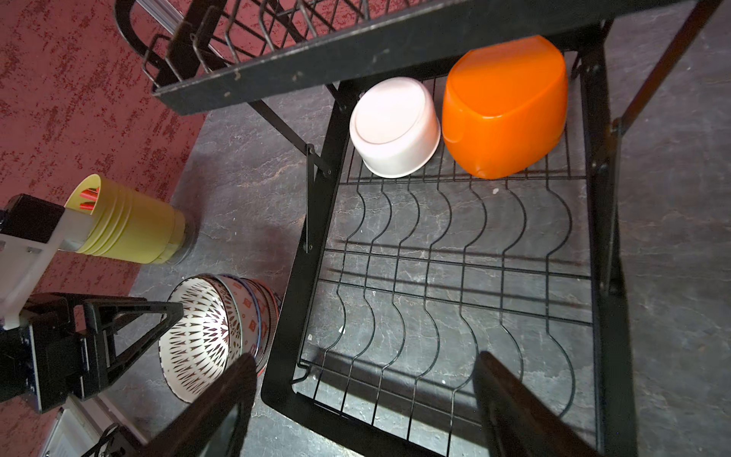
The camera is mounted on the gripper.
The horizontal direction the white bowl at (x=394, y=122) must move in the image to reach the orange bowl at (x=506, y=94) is right.
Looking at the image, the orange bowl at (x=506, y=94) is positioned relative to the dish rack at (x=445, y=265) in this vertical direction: up.
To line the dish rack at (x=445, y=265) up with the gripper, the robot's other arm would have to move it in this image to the left.
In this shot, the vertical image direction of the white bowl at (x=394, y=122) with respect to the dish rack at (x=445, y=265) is up.
